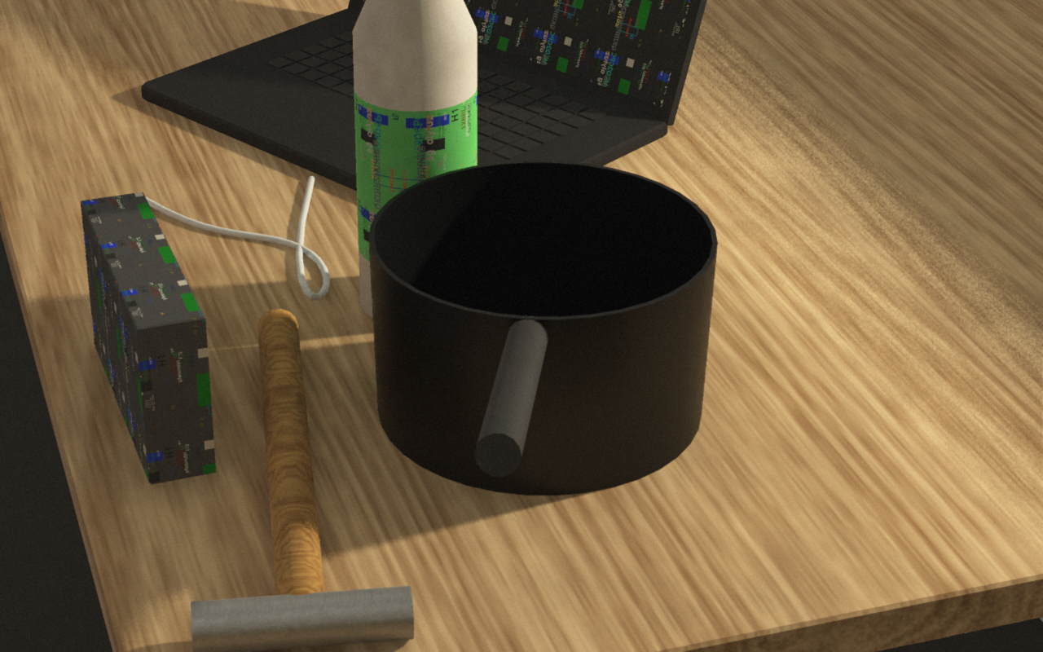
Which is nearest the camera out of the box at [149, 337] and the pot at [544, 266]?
the box
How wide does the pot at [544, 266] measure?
19.1 cm
